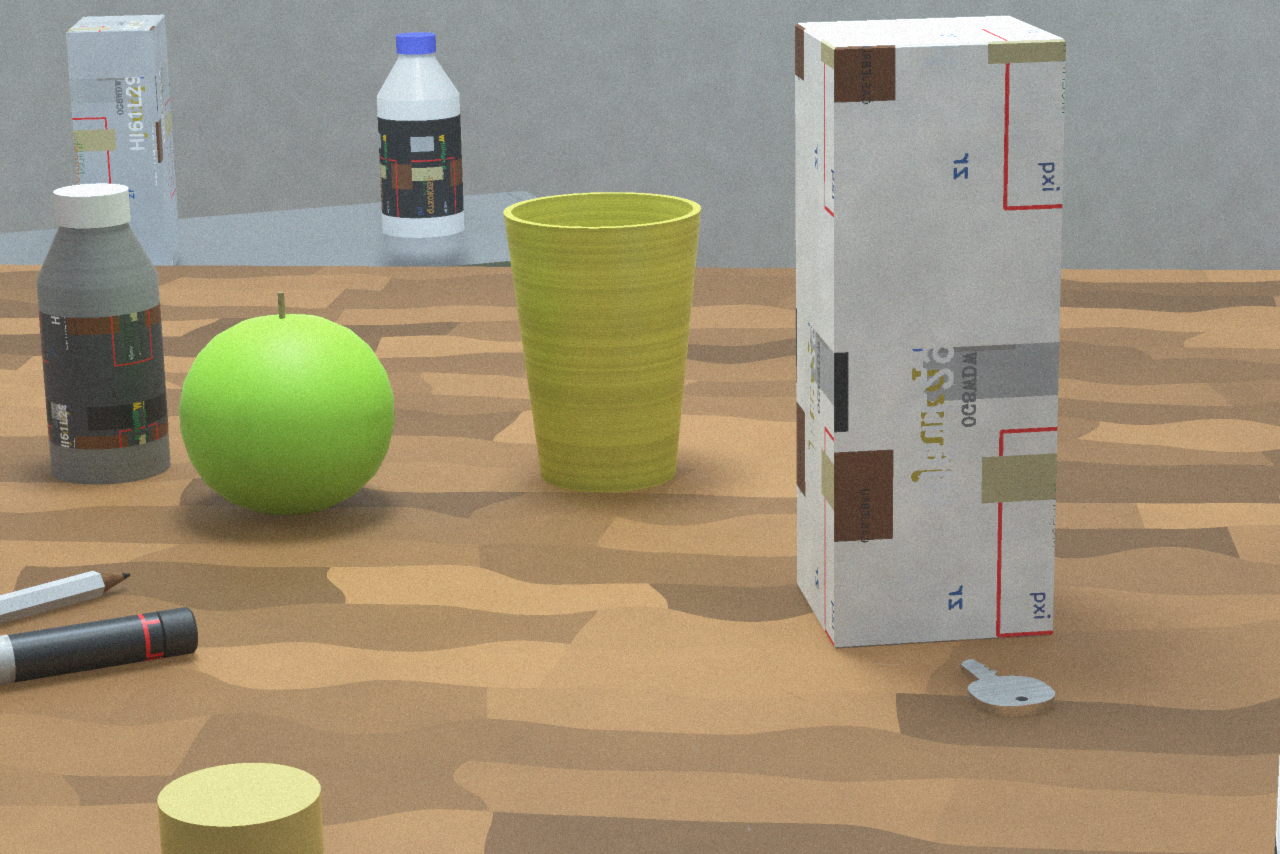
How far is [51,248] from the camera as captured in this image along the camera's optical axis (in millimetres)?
1089

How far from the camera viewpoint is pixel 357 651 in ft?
2.940

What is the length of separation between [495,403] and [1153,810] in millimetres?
517

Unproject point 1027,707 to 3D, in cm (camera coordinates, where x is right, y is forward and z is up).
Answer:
(12.0, 82.7, -8.7)

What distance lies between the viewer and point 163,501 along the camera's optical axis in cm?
107.2

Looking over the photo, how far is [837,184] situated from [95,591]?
307mm

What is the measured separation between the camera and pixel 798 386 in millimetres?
931

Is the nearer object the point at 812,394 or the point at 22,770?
the point at 22,770

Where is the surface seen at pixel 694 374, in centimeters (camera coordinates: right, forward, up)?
(2.6, 125.8, 2.5)

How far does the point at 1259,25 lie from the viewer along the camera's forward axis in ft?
12.787

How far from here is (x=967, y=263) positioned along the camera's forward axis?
86.0cm

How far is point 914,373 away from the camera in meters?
0.868

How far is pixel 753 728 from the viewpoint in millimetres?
822

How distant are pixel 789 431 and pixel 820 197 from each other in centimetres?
29.4

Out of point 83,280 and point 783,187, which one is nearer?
point 83,280

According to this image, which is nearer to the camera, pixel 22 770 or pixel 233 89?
pixel 22 770

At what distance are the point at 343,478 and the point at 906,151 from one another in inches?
11.30

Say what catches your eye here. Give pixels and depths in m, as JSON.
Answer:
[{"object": "bottle", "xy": [101, 343], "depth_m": 1.082}, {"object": "key", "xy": [1006, 692], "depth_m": 0.838}]
